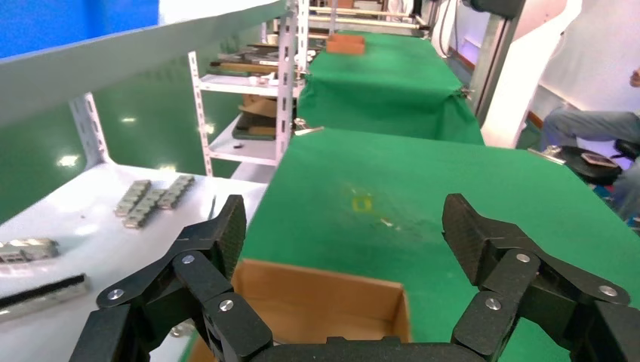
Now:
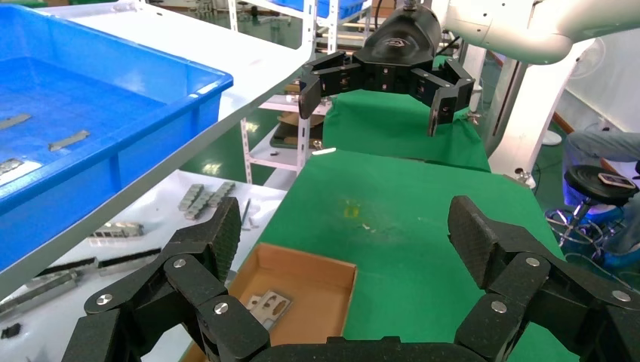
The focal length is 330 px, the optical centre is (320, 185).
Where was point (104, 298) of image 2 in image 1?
on the gripper
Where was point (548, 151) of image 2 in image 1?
hidden
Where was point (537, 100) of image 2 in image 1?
[521, 78]
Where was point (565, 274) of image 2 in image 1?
on the gripper
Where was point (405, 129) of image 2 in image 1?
[392, 109]
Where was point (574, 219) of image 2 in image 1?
hidden
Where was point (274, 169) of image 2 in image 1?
[239, 163]
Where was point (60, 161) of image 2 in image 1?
out of view
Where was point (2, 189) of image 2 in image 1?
out of view
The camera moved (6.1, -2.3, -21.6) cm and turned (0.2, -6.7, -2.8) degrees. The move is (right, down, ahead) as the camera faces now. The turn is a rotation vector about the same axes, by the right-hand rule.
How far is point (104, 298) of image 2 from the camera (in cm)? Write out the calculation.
In image 1: it moves with the camera, so can't triangulate
Depth ≈ 9.3 cm
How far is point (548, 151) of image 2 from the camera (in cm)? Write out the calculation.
In image 1: hidden, so can't triangulate
Depth ≈ 300.6 cm
